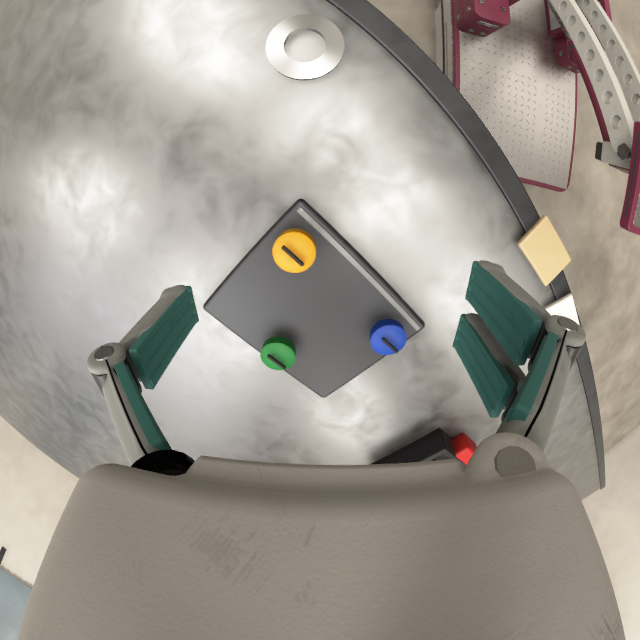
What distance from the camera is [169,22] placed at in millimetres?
223

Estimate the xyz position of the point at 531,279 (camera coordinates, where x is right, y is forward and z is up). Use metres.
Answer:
(0.334, 0.403, 0.064)

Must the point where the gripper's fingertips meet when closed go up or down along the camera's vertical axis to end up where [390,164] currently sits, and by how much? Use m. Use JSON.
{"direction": "up", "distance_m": 0.181}

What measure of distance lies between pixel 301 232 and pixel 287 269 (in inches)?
1.92

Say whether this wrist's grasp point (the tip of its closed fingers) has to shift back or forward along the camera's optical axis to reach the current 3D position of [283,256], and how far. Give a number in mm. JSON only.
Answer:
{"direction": "forward", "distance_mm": 226}

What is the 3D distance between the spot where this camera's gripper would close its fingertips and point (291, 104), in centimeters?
29.9

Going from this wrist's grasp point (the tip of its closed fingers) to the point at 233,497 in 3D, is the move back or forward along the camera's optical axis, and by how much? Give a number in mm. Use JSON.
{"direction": "back", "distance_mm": 96}

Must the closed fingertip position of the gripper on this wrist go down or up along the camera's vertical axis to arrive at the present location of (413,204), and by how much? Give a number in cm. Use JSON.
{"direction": "up", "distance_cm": 13.9}

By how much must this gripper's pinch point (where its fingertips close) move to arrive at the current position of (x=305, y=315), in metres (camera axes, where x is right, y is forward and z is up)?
(-0.024, 0.304, -0.001)

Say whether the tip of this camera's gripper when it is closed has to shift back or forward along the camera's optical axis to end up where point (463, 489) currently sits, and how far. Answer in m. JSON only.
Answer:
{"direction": "back", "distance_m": 0.095}

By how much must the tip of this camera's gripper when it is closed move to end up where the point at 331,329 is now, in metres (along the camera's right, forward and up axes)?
(0.013, 0.315, -0.021)

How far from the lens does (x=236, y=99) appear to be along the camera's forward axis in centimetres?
29.2

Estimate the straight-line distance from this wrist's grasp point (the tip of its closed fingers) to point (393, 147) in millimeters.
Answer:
289

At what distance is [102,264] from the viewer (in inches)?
16.09

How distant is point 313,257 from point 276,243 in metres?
0.047

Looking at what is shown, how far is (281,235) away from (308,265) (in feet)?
0.161

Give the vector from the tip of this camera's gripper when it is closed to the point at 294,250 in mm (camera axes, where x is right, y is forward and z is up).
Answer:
(-34, 222, 74)

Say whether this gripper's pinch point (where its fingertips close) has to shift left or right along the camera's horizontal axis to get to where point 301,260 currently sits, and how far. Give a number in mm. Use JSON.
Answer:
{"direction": "left", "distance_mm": 26}

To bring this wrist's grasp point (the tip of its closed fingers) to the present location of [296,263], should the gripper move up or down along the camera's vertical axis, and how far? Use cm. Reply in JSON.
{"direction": "up", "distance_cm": 6.0}

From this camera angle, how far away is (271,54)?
25.5 centimetres
